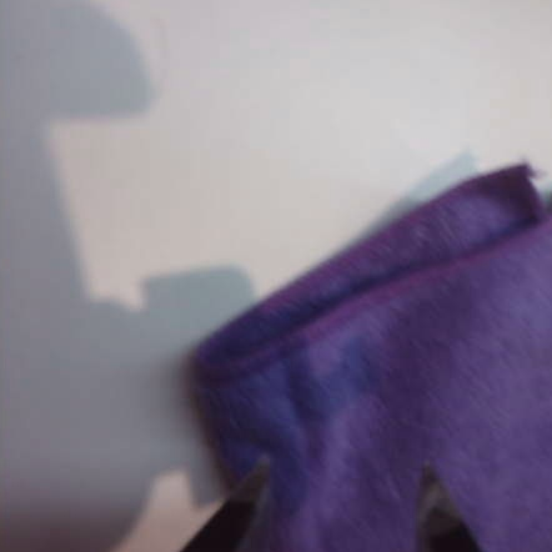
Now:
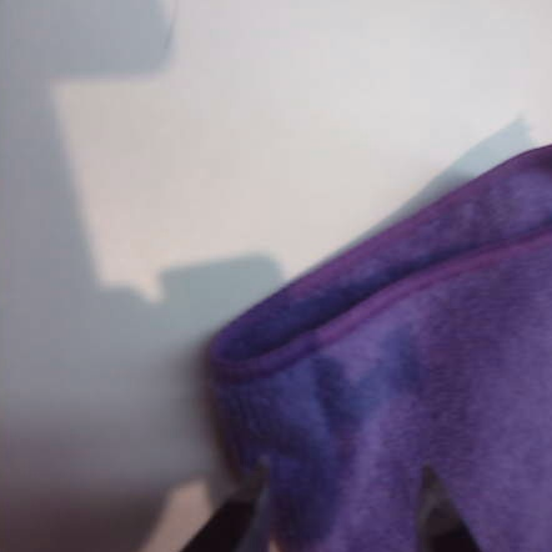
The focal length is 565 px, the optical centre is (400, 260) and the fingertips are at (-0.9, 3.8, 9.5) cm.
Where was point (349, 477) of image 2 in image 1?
[319, 471]
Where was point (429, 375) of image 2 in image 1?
[389, 378]
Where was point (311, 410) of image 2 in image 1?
[285, 409]
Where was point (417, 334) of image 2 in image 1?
[378, 341]
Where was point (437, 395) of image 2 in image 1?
[397, 396]
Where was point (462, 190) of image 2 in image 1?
[415, 214]
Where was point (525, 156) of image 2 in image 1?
[467, 184]
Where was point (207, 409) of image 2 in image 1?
[190, 409]
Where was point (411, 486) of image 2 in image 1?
[378, 481]
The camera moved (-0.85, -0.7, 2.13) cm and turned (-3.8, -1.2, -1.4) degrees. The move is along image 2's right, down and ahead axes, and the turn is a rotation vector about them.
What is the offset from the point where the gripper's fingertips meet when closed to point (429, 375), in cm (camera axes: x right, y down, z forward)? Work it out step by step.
In image 1: (389, 378)
Lens distortion: small
Corrected for the turn = (389, 378) rotated by (3.8, 1.2, 1.4) degrees = (399, 339)
Shift in y = 339 − 375 = -36 px
Pixels from centre = 339 − 260 = 79 px
Depth = (focal length × move down − pixels from centre × move ahead) / shift = (565 × (-0.7) − 79 × 2.13) / (-36) = (-395.5 − 168.27) / (-36) = -563.77 / (-36) = 15.7 cm
Right of the camera = (x − centre x) × depth / focal length = (429 − 400) × 15.7 / 565 = 0.8 cm
Down from the camera = (y − centre y) × depth / focal length = (375 − 260) × 15.7 / 565 = 3.2 cm
From the fingertips = (right, down, depth) − fingertips = (0.8, 3.2, 15.7) − (-0.9, 3.8, 9.5) = (1.7, -0.6, 6.2) cm
Would closing now pinch that exact spot? no
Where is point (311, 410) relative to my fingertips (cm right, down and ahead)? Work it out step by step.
In image 1: (285, 409)
Lens distortion: small
Corrected for the turn = (285, 409) rotated by (3.8, 1.2, 1.4) degrees = (296, 366)
Shift in y = 366 − 410 = -44 px
Pixels from centre = 366 − 260 = 106 px
Depth = (focal length × move down − pixels from centre × move ahead) / shift = (565 × (-0.7) − 106 × 2.13) / (-44) = (-395.5 − 225.78) / (-44) = -621.28 / (-44) = 14.1 cm
Right of the camera = (x − centre x) × depth / focal length = (311 − 400) × 14.1 / 565 = -2.2 cm
Down from the camera = (y − centre y) × depth / focal length = (410 − 260) × 14.1 / 565 = 3.7 cm
From the fingertips = (right, down, depth) − fingertips = (-2.2, 3.7, 14.1) − (-0.9, 3.8, 9.5) = (-1.3, -0.1, 4.6) cm
Would closing now pinch that exact spot? no
